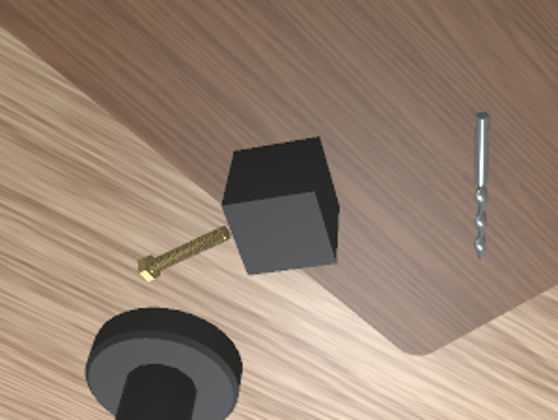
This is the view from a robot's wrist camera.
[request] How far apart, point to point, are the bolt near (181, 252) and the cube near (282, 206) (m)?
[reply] Approximately 0.089 m.
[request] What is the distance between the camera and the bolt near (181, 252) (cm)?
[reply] That's 44.0 cm.
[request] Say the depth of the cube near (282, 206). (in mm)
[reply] Somewhere near 371 mm.
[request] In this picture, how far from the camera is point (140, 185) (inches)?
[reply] About 16.8 in.
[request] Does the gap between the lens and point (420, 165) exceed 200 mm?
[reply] Yes
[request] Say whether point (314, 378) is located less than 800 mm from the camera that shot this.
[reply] Yes
